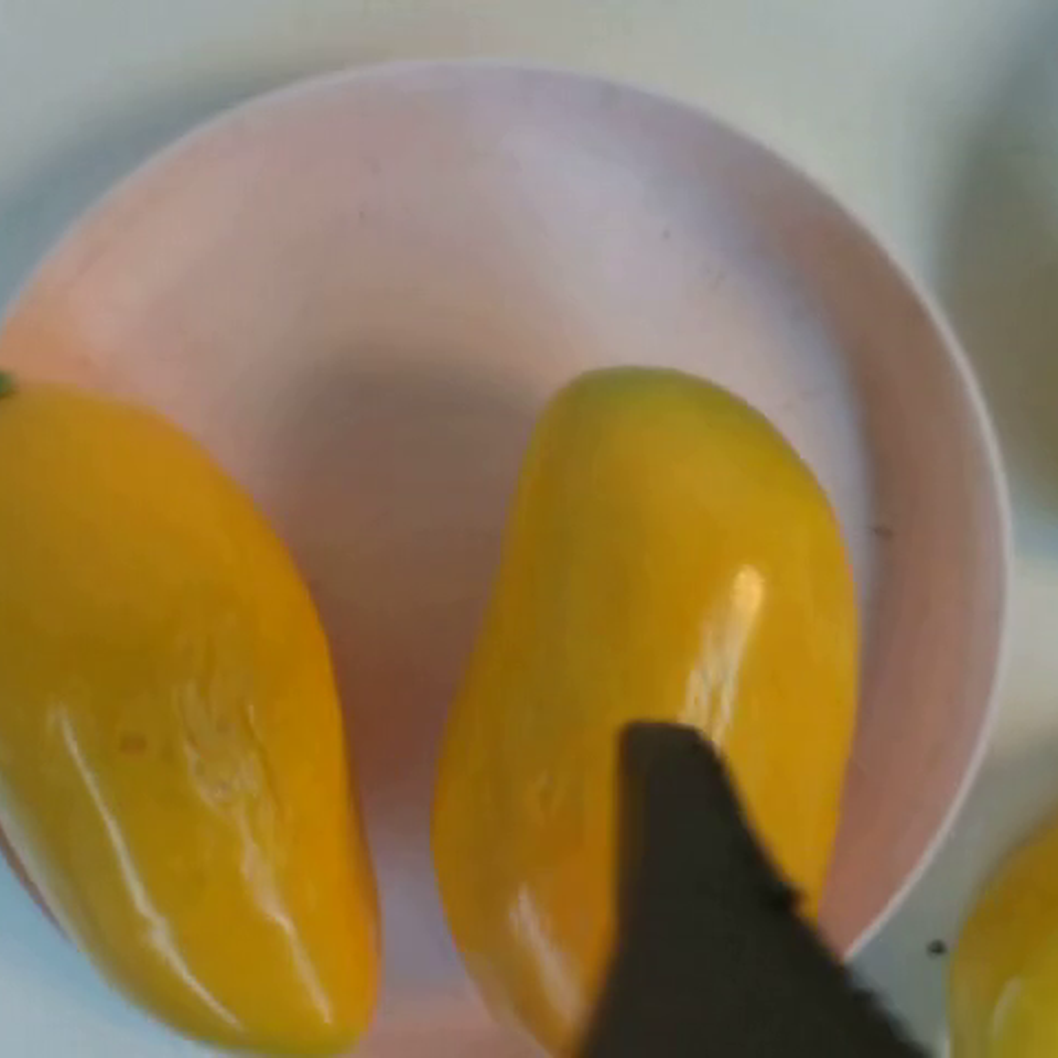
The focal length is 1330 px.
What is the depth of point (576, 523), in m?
0.187
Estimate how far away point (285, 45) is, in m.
0.224
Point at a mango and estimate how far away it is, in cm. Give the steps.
Pixel: (673, 585)
Endpoints: (463, 682), (847, 759)
Apparent span = √((847 − 463)² + (759 − 682)²) = 392 px
Physical span ≈ 5.8 cm
Depth = focal length × physical span ÷ apparent span = 1330 × 5.8 ÷ 392 = 19.7 cm
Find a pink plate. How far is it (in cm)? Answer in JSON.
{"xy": [353, 281], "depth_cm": 23.1}
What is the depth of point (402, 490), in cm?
24.1
